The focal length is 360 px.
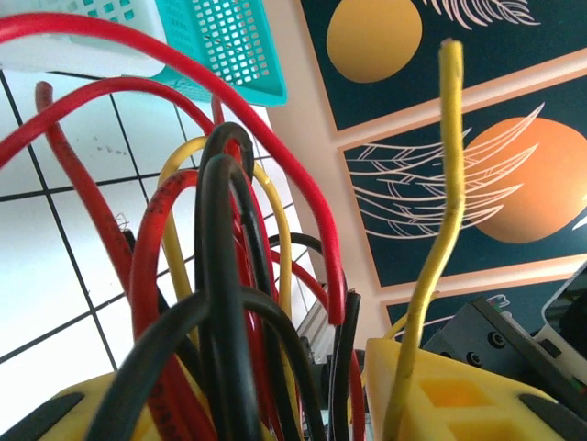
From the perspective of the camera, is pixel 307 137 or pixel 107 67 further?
pixel 307 137

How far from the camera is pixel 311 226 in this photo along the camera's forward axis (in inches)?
32.10

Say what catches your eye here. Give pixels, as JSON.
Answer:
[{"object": "thin flexible cables", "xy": [221, 277]}]

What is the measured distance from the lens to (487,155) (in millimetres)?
675

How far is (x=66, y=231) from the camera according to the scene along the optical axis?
286mm

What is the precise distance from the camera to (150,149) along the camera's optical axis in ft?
1.296

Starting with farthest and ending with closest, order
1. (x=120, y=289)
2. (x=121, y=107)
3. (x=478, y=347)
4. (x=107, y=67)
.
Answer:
(x=121, y=107) → (x=120, y=289) → (x=107, y=67) → (x=478, y=347)

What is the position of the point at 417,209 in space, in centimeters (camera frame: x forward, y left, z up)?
(73.8, -25.7, 2.8)

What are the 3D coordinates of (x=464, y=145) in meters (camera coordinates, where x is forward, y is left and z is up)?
(0.685, -0.328, 0.146)

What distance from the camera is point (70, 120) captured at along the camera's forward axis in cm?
31.0

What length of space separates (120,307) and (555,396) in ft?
1.010

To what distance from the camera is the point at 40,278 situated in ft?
0.853

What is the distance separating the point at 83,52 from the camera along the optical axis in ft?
0.681

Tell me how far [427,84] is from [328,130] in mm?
208

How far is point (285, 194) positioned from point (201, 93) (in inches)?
12.66

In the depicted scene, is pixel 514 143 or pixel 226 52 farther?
pixel 514 143

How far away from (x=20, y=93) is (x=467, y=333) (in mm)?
341

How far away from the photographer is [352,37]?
0.708m
